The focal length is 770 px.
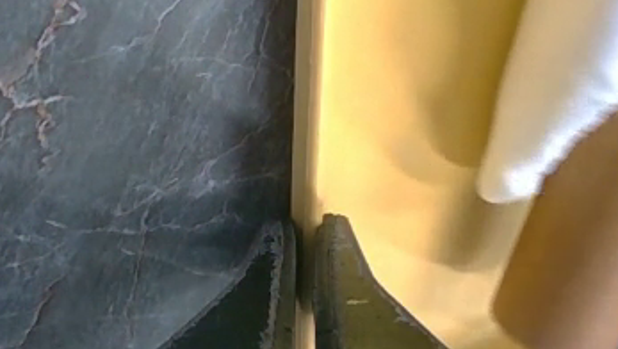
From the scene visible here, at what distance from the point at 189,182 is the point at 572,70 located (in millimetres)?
77

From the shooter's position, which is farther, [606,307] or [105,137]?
[606,307]

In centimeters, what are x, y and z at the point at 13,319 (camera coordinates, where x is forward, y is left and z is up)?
(12.7, 4.8, -2.4)

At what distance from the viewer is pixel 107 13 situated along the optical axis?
114 mm

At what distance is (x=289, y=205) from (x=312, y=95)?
2.7 cm

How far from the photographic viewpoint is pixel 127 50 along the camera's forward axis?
4.65 inches

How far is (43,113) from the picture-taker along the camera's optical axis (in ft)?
0.376

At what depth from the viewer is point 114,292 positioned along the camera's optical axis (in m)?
0.137

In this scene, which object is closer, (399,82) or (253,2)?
(253,2)

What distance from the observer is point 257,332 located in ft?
0.299

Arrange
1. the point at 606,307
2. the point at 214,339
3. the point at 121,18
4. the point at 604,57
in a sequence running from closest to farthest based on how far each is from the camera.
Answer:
the point at 214,339
the point at 121,18
the point at 604,57
the point at 606,307

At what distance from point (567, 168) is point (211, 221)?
0.255 feet

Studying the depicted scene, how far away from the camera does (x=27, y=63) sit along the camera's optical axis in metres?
0.110

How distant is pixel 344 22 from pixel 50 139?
55 mm

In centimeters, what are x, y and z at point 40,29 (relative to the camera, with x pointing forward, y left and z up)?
(10.9, 3.8, 2.1)

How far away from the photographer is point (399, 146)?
0.160 m

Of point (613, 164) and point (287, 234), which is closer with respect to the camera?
point (287, 234)

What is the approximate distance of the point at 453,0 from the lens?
0.500 feet

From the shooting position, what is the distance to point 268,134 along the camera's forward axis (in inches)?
5.56

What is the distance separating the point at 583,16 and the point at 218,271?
3.36 inches

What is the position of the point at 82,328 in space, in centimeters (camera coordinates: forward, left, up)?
(13.6, 3.9, -2.7)

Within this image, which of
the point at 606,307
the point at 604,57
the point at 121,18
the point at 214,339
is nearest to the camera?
the point at 214,339

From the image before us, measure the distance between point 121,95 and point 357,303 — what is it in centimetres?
5.0
